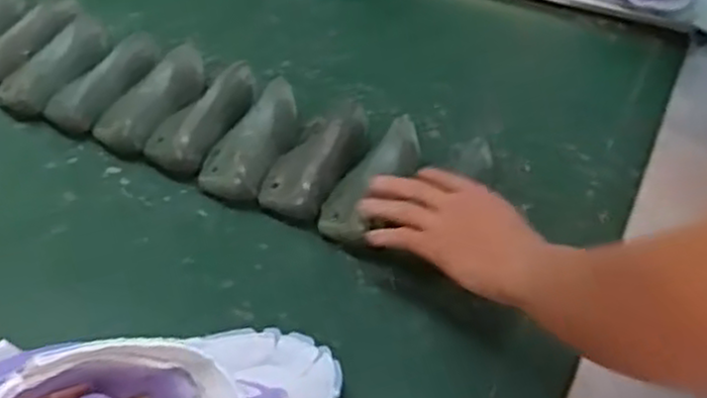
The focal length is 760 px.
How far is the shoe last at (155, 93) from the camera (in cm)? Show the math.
Opposite edges: (107, 148), (201, 54)
Physical size ≈ 15.1 cm
Apparent size = √((201 − 107)² + (148 − 54)²) = 133 px
Depth = focal length × physical size ÷ apparent size = 760 × 15.1 ÷ 133 = 86.3 cm
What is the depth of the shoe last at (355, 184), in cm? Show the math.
Opposite edges: (412, 120), (328, 240)
Physical size ≈ 14.7 cm
Apparent size = √((412 − 328)² + (240 − 120)²) = 146 px
Depth = focal length × physical size ÷ apparent size = 760 × 14.7 ÷ 146 = 76.5 cm
